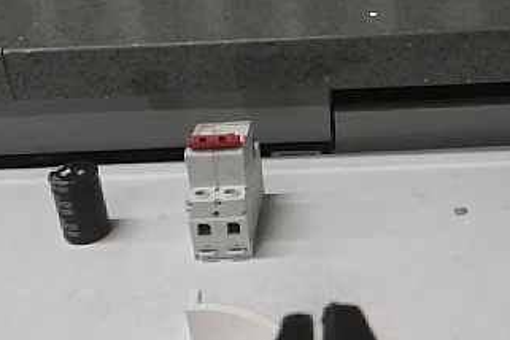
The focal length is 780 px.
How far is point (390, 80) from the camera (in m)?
0.545
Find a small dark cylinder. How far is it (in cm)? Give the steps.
Location: (77, 189)
Opposite edges: (69, 162), (91, 242)
Apparent size = √((91 − 69)² + (242 − 162)²) = 83 px
Actual size ≈ 5.2 cm
Distance from the camera = focal length × actual size ÷ apparent size = 780 × 5.2 ÷ 83 = 48.9 cm
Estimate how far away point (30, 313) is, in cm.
44.0
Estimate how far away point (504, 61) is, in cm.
53.7
